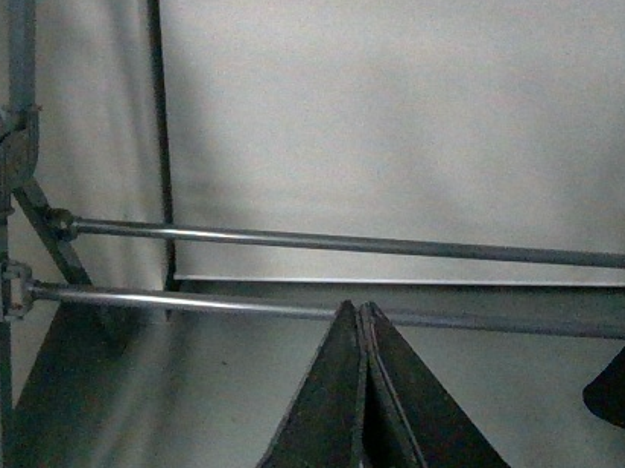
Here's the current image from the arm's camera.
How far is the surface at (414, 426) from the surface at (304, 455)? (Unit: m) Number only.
0.014
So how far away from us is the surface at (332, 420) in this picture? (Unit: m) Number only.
0.073
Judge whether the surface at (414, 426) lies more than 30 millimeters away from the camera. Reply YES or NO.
YES.
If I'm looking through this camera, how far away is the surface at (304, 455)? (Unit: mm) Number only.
68
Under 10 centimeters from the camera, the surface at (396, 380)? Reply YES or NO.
YES.
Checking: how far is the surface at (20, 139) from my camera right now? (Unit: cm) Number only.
85.0
